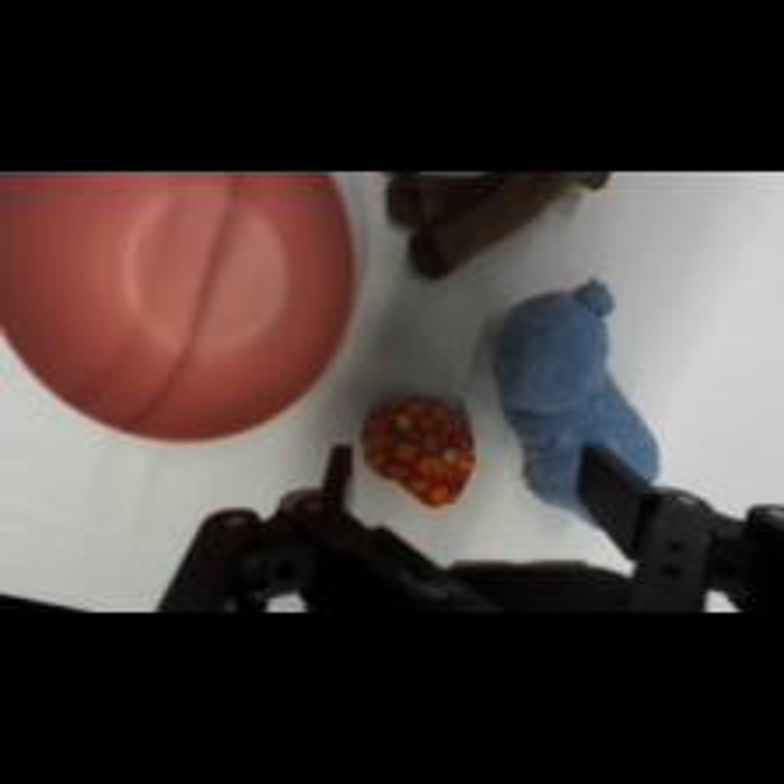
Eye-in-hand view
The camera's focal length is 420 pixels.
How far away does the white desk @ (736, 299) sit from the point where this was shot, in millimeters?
The depth is 296 millimeters.
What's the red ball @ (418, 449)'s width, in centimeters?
I'd say 7.0 centimeters.
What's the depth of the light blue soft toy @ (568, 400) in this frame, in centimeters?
Looks like 22.9 centimeters.
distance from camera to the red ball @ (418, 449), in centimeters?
Roughly 24.2 centimeters from the viewpoint.
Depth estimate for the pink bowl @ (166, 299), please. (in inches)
I'd say 10.2 inches.
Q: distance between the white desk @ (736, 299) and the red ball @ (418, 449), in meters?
It's about 0.252 meters.
